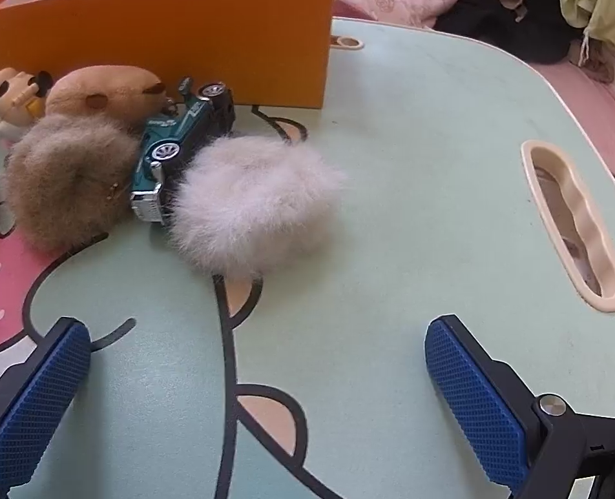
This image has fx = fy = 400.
What's the length of the vector from the mint table near (420, 168) to the brown fur puff near (63, 181)?
Answer: 5.8 inches
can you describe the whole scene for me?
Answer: an open gripper with blue ridged pads is over a pale green table printed with black cartoon-style lines. a few small things sit together toward the upper left, including a white fluffy puff, a brown fluffy puff, a green toy car and some tan toy-like items, with an orange block-like object behind them. the right side of the table is mostly clear apart from a beige-rimmed slot, and there's some fabric in the background.
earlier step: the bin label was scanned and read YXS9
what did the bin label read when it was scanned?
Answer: the bin label read YXS9.
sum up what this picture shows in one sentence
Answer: a view from a gripper of a pale green cartoon-print table with two fluffy puffs, a green toy car and a few other things grouped near an orange object.
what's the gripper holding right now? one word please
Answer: nothing
